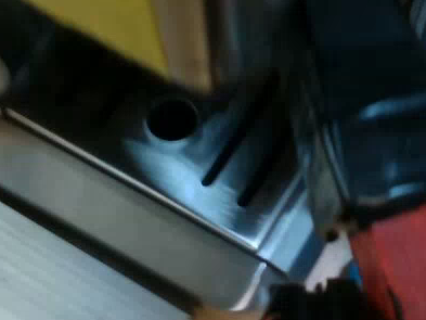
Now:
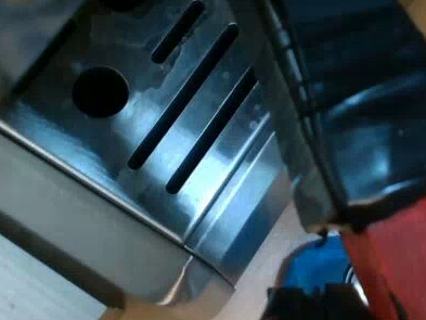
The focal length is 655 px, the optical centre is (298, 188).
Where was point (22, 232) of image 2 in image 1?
[105, 251]
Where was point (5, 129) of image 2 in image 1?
[87, 157]
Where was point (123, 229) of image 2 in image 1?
[198, 242]
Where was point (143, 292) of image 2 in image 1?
[220, 300]
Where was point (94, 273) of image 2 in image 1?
[174, 286]
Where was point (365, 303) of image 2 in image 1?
on the gripper
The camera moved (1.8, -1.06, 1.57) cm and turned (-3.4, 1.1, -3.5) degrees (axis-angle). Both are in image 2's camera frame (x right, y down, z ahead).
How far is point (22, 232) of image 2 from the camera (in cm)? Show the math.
In image 1: (105, 251)
Lens distortion: small
With the camera's turn undone = (105, 251) rotated by (3.4, -1.1, 3.5) degrees = (90, 200)
Shift in x = 90 - 22 = 68 px
Pixels from centre = 90 - 298 = -208 px
Depth = (focal length * move right - pixels from centre * move ahead) / shift = (655 * 1.8 - (-208) * 1.57) / 68 = (1179 - (-326.56)) / 68 = 1505.56 / 68 = 22.1 cm
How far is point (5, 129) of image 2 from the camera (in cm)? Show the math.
In image 1: (87, 157)
Lens distortion: small
With the camera's turn undone = (87, 157) rotated by (3.4, -1.1, 3.5) degrees = (75, 104)
Shift in x = 75 - 5 = 70 px
Pixels from centre = 75 - 298 = -223 px
Depth = (focal length * move right - pixels from centre * move ahead) / shift = (655 * 1.8 - (-223) * 1.57) / 70 = (1179 - (-350.11)) / 70 = 1529.11 / 70 = 21.8 cm
